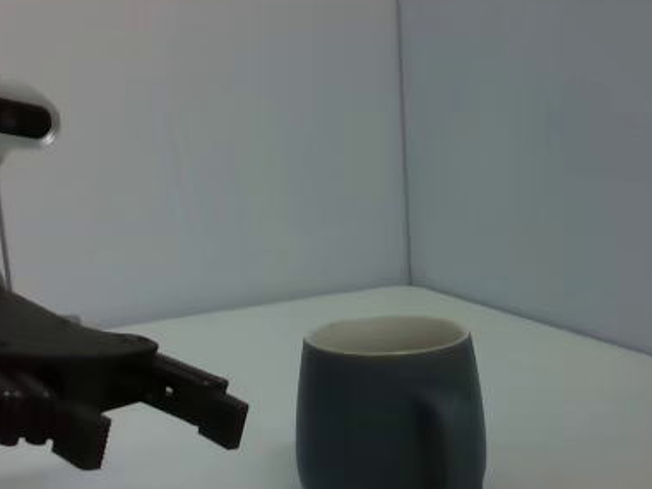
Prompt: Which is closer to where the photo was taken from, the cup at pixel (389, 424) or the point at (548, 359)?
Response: The cup at pixel (389, 424)

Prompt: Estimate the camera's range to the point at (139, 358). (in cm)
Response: 44.1 centimetres

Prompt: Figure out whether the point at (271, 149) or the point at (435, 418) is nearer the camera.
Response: The point at (435, 418)

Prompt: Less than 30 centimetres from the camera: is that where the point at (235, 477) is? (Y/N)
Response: N

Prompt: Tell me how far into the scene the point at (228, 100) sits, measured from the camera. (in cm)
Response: 90.1 centimetres

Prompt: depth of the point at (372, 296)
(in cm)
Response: 96.0 centimetres

